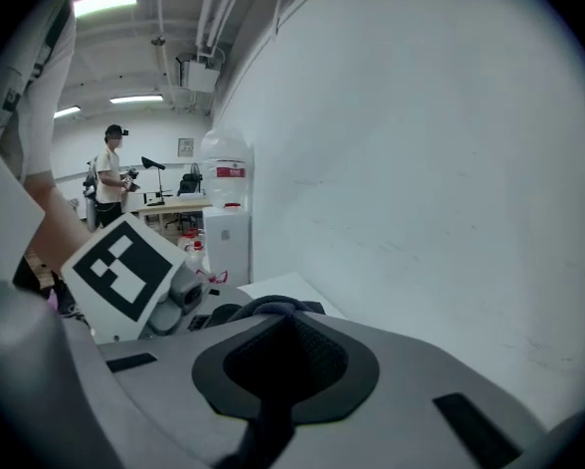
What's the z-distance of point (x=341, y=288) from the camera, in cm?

approximately 39.8 cm

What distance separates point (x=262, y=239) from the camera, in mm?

approximately 838 mm

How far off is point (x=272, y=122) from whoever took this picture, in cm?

approximately 64.8 cm

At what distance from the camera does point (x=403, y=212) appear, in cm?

approximately 25.3 cm

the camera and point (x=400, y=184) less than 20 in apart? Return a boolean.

true

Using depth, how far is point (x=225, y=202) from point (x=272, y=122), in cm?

approximately 54.4 cm

